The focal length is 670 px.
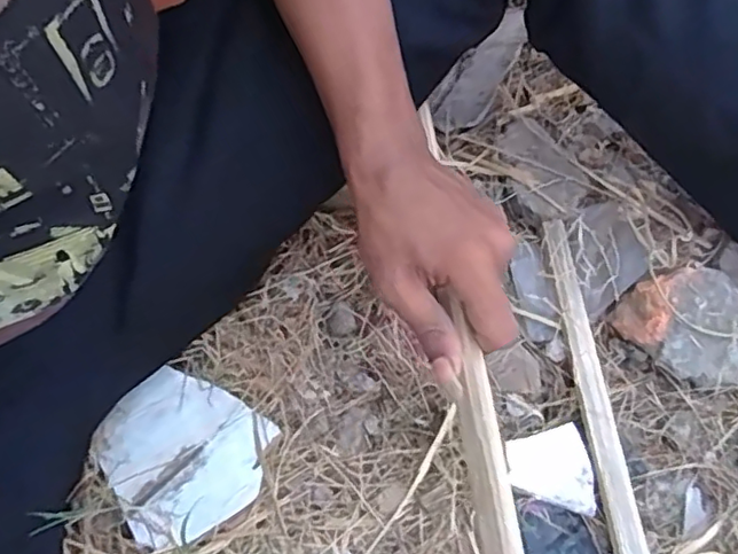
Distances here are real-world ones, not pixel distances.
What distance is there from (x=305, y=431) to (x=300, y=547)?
7.0 cm

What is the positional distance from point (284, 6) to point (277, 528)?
291 millimetres

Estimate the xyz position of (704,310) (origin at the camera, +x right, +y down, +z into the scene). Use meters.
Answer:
(0.216, 0.021, 0.419)

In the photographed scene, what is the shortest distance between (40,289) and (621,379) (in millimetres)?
348

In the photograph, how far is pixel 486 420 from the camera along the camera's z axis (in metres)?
0.315

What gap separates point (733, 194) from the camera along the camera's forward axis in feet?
1.378

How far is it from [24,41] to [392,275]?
0.190m

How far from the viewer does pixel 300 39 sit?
1.187 ft

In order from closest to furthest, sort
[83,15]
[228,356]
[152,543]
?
[83,15] < [152,543] < [228,356]

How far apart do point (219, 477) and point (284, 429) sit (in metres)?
0.047

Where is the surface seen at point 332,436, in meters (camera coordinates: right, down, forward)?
(-0.022, 0.101, 0.425)

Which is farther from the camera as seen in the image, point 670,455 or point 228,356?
point 228,356

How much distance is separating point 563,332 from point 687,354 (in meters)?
0.079

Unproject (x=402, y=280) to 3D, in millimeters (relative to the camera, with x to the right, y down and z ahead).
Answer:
(18, 2, 342)

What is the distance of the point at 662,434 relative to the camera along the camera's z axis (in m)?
0.411

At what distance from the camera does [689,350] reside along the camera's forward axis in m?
0.419

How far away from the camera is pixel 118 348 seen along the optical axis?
37.5 centimetres

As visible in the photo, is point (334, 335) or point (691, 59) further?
point (334, 335)

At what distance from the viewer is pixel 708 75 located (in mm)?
387

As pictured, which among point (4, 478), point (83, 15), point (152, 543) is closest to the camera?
point (83, 15)

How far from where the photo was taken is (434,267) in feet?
1.102

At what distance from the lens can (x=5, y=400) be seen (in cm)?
32.9

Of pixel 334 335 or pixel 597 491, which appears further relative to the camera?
pixel 334 335
